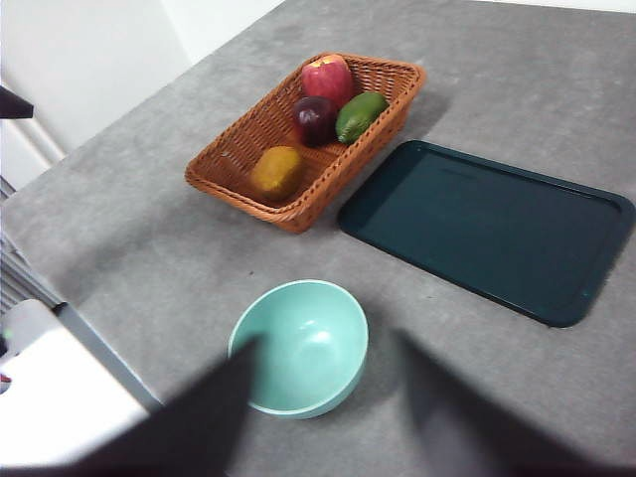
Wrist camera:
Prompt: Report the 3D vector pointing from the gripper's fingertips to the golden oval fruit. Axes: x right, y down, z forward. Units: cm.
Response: -5.6, -10.6, 39.3

